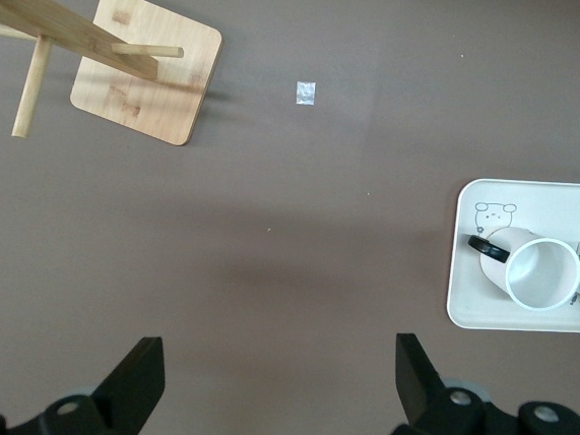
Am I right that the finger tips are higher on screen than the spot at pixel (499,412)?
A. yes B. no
A
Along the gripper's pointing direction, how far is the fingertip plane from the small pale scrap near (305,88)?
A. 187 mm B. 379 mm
B
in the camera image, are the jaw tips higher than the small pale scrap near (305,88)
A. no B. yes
A
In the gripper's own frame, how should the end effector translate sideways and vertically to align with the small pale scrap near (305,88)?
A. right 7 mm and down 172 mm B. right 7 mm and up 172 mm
B
